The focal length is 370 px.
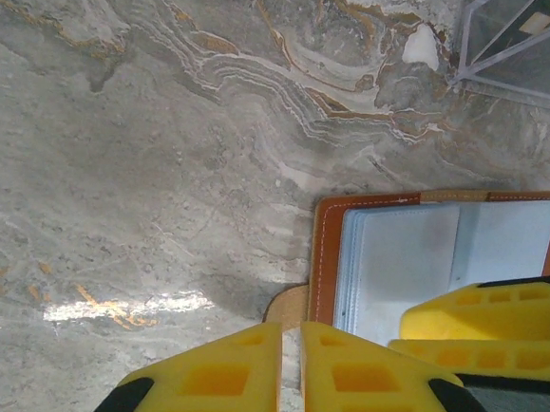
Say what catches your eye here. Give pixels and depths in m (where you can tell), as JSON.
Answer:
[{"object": "clear plastic tray", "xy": [519, 31]}, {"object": "marble-patterned tabletop", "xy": [167, 164], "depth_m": 0.135}]

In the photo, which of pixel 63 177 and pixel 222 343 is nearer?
pixel 222 343

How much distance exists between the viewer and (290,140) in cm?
15.1

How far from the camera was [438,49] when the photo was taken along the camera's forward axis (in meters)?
0.167

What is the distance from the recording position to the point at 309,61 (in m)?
0.145

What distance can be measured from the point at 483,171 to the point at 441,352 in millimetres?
116

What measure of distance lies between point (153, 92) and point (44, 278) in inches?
2.91

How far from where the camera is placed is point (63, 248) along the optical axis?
0.129 m

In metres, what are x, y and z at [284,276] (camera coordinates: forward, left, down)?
(0.166, -0.004, 0.031)

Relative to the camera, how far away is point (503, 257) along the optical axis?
0.203 m

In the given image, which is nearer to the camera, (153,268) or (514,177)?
(153,268)

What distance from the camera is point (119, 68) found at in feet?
0.398

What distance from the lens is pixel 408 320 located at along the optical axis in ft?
0.526

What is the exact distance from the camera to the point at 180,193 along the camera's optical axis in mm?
139

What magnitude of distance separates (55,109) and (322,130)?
96 mm

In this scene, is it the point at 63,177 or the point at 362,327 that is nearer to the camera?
the point at 63,177

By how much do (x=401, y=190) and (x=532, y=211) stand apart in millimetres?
85

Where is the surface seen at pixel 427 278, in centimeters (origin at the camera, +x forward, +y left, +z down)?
(18.4, -7.7, 3.6)
